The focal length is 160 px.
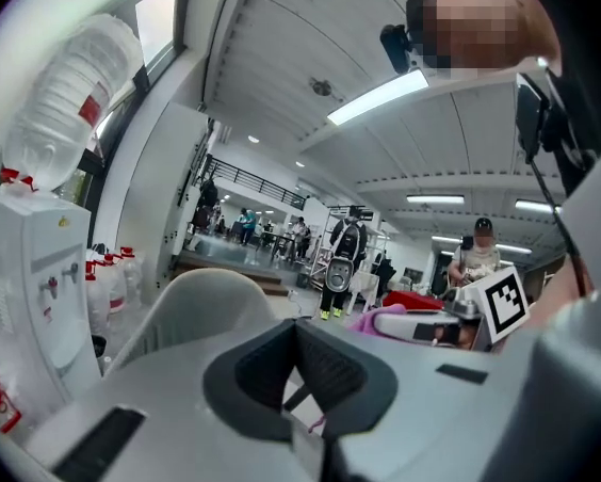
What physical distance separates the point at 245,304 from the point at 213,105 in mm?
3255

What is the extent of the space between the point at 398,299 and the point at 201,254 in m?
2.879

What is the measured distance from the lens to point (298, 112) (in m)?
2.130

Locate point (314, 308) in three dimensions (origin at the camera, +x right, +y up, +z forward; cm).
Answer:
(24.0, -111.4, 252.9)

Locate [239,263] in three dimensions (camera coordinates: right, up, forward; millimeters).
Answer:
(-1133, -427, 2851)

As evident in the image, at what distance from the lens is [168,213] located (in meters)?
1.141

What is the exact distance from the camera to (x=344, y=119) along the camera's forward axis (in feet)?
5.458

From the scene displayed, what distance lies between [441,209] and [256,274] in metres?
4.917

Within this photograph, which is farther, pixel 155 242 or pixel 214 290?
pixel 155 242

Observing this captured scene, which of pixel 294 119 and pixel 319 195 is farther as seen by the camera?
pixel 319 195

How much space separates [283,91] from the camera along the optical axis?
5.728ft

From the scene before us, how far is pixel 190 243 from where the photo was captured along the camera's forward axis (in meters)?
2.412

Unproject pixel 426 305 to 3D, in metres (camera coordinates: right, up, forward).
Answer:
(0.892, -0.453, 0.931)

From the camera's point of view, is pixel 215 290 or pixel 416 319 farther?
pixel 215 290

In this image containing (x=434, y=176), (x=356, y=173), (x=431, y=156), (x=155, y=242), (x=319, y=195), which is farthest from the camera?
(x=319, y=195)

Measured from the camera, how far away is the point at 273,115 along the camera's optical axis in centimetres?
230.9

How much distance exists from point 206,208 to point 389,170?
3745 millimetres

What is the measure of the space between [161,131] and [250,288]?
5.241 ft

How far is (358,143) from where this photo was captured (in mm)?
2495

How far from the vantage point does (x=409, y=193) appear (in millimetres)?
3472

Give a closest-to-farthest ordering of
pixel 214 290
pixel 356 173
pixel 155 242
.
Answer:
pixel 214 290, pixel 155 242, pixel 356 173

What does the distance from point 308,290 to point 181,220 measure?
2.644 m

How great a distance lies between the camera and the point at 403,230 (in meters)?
4.872
